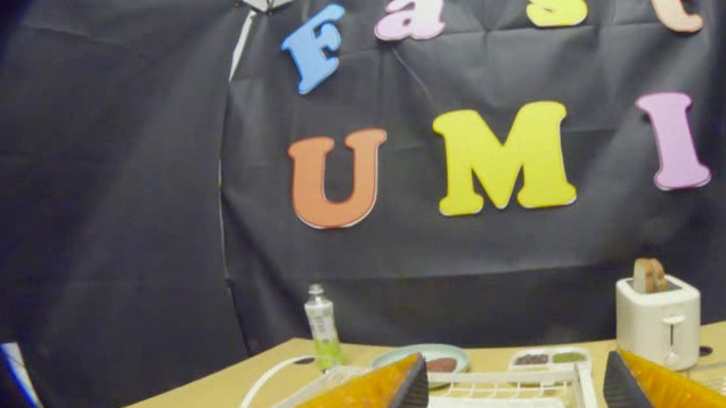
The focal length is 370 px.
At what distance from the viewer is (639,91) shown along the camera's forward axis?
72.2 cm

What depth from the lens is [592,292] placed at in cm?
73.6

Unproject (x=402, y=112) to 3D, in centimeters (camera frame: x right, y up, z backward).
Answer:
(9.8, 28.9, -99.5)

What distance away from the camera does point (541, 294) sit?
0.789 m

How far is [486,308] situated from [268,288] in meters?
0.673

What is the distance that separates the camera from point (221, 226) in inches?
46.21

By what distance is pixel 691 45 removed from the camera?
640mm

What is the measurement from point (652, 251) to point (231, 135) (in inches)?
52.96

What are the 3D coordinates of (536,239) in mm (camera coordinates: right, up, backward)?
(413, -101, -811)

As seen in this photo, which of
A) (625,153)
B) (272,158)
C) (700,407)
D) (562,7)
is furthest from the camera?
(272,158)

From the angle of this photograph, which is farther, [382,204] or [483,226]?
[382,204]

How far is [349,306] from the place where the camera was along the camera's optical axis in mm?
1001

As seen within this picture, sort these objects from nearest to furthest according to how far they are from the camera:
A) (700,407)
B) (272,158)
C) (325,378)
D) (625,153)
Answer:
(700,407), (325,378), (625,153), (272,158)

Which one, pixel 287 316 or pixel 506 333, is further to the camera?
pixel 287 316

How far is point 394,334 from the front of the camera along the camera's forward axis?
0.938m

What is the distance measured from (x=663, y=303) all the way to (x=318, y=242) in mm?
875

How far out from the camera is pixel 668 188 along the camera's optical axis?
0.671m

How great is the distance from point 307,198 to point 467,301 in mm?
562

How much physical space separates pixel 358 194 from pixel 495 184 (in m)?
0.372

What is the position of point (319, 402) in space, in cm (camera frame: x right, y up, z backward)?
(-2.2, -7.2, -10.5)

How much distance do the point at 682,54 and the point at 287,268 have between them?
1.373 metres

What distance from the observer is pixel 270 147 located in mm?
1176

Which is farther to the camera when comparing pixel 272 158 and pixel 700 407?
pixel 272 158
